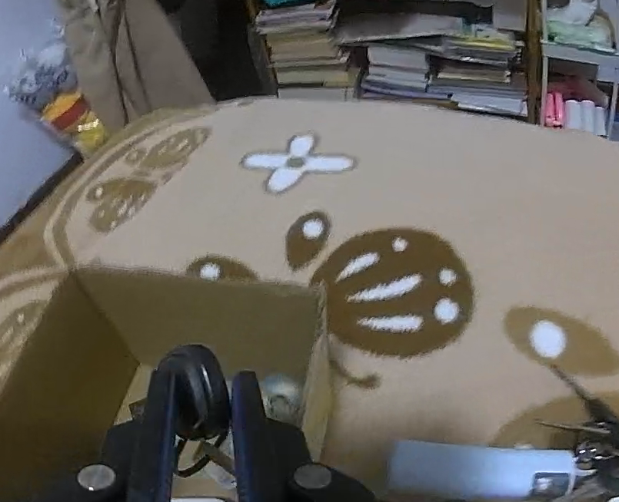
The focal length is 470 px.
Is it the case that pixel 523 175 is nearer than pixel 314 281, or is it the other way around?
pixel 314 281

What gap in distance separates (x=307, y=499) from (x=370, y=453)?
209 mm

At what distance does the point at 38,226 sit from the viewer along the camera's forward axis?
49.9 cm

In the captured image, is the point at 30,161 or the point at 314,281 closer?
the point at 314,281

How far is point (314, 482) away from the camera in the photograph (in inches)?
3.03

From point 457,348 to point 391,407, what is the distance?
0.060 m

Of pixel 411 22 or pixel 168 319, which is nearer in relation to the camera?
pixel 168 319

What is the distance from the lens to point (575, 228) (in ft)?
1.164

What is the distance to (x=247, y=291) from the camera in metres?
0.226

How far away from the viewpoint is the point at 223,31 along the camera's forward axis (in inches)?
47.18

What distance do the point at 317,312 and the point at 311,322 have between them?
1.3 cm

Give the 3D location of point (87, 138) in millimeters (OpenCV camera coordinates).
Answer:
(-596, -317, 1171)

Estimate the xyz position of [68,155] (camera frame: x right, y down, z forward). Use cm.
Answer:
(-73.0, -30.5, 130.9)

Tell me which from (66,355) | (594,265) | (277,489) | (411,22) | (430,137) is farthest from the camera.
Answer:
(411,22)

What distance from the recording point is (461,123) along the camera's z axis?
481 millimetres

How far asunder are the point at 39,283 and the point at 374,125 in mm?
388

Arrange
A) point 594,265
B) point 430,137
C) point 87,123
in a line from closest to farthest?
1. point 594,265
2. point 430,137
3. point 87,123

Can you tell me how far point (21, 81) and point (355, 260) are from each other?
3.673ft

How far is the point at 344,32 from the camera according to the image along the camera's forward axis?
3.554ft

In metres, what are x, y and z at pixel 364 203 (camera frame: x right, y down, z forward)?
(0.048, -0.041, 0.406)

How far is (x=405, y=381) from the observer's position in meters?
0.292

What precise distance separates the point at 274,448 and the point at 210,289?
150 mm

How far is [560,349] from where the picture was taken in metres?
0.287
